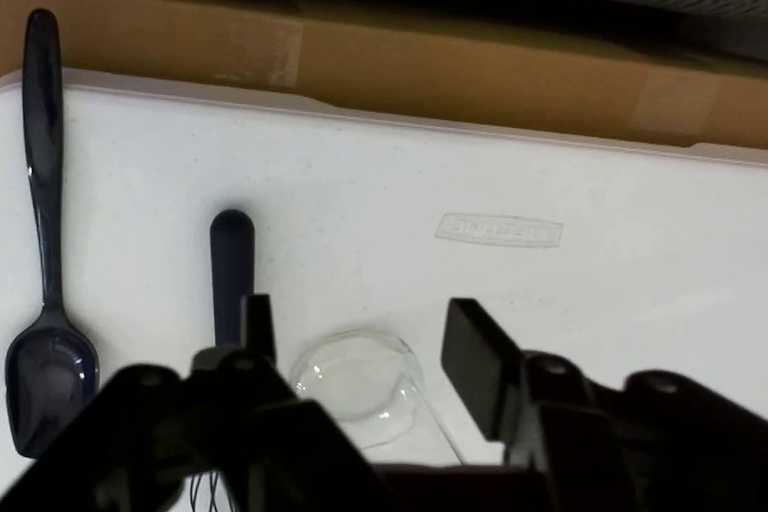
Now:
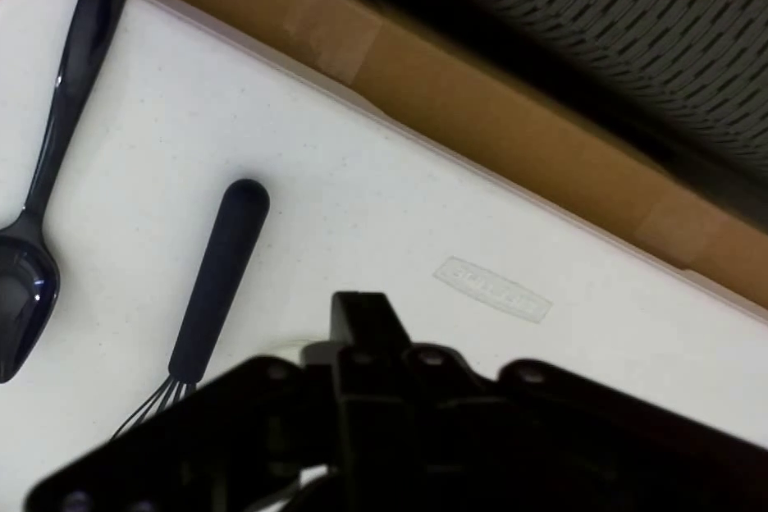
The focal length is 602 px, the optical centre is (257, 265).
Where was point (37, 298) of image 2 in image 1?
[82, 376]
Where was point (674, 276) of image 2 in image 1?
[679, 158]
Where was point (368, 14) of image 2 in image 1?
[288, 20]
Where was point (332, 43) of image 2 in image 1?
[265, 57]
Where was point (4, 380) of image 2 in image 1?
hidden
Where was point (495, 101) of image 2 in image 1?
[438, 54]
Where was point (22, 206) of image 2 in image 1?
[41, 301]
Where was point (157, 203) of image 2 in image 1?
[156, 258]
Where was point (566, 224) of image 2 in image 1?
[546, 147]
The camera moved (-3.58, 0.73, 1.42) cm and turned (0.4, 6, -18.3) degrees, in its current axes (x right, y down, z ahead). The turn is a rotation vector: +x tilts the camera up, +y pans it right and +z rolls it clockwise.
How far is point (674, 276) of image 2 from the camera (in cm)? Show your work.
Match in image 1: (679, 158)
Lens distortion: small
Without the rotation = (679, 158) rotated by (-0.4, -6, 18.3) degrees = (602, 288)
Shift in x = 602 - 674 = -72 px
Pixels from centre = 602 - 257 = 345 px
Depth = (focal length × move right - pixels from centre × move ahead) / shift = (602 × (-3.58) - 345 × 1.42) / (-72) = (-2155.16 - 489.9) / (-72) = -2645.06 / (-72) = 36.7 cm
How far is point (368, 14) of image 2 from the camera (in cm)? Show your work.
Match in image 1: (288, 20)
Lens distortion: small
Without the rotation = (288, 20) rotated by (-0.4, -6, 18.3) degrees = (300, 38)
Shift in x = 300 - 368 = -68 px
Pixels from centre = 300 - 257 = 43 px
Depth = (focal length × move right - pixels from centre × move ahead) / shift = (602 × (-3.58) - 43 × 1.42) / (-68) = (-2155.16 - 61.06) / (-68) = -2216.22 / (-68) = 32.6 cm
